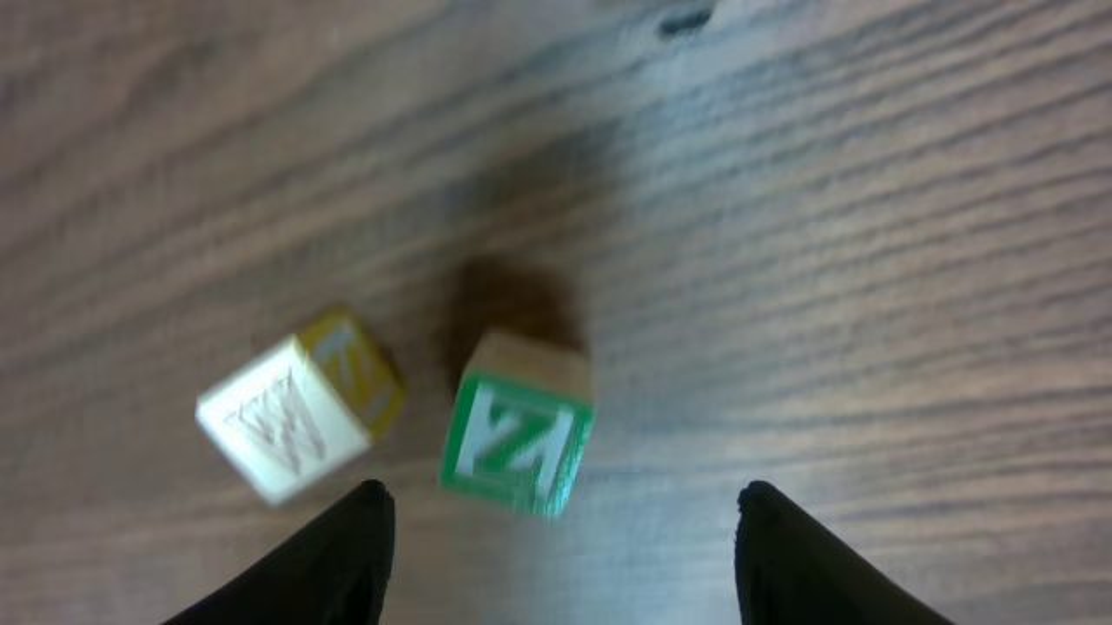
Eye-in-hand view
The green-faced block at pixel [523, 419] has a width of 1 inch.
